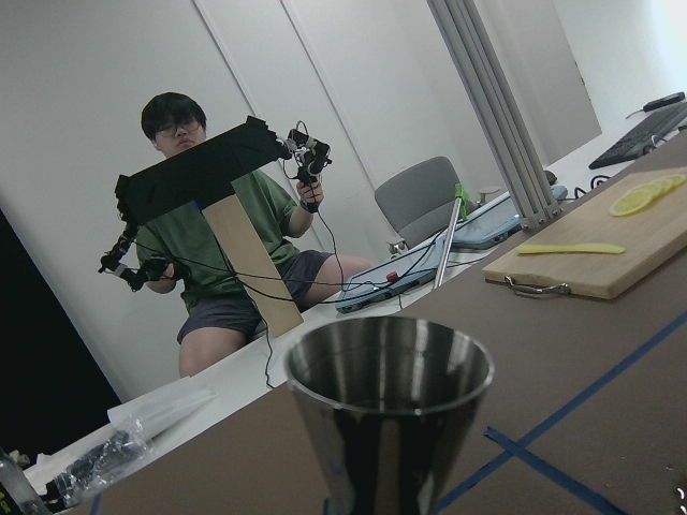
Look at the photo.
**Question:** is the surface at (427, 283) behind the surface at (317, 261) depth-wise
A) No B) Yes
**Answer:** A) No

**Question:** is the surface at (57, 310) behind the surface at (322, 48) depth-wise
A) Yes B) No
**Answer:** B) No

**Question:** Depth reading at the surface at (85, 315)?
A) 1354 centimetres B) 236 centimetres C) 423 centimetres D) 757 centimetres
**Answer:** B) 236 centimetres

**Question:** So how far away from us is the surface at (53, 142) in this picture?
A) 412 centimetres B) 230 centimetres C) 1321 centimetres D) 738 centimetres
**Answer:** B) 230 centimetres

**Question:** Compute the depth of the surface at (196, 71) in camera coordinates.
A) 126 centimetres B) 250 centimetres
**Answer:** B) 250 centimetres

